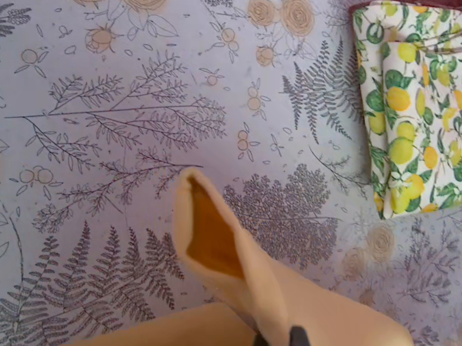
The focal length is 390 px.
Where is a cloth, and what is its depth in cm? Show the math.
Position in the image: (438, 58)
Endpoints: (433, 7), (457, 204)
Size in the image = √((457 - 433)² + (204 - 7)²) = 198 px
Real size ≈ 19.3 cm
Distance from the camera = focal length · real size / size in the image = 390 · 19.3 / 198 = 38.0 cm
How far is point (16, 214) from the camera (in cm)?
26.0
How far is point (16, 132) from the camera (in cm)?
26.4
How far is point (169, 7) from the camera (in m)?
0.33
